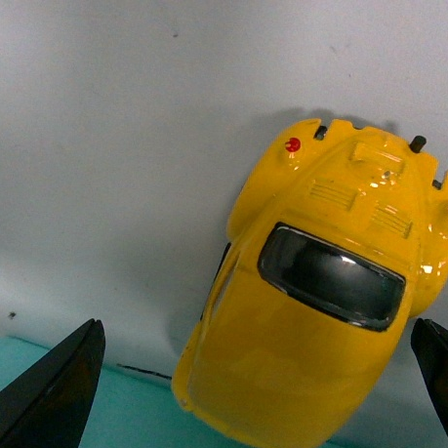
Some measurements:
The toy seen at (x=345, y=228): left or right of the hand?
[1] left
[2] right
2
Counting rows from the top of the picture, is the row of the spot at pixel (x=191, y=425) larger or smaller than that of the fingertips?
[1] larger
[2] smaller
1
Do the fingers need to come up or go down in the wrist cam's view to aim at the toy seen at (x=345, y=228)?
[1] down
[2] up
2
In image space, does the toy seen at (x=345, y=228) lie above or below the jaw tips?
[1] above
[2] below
1
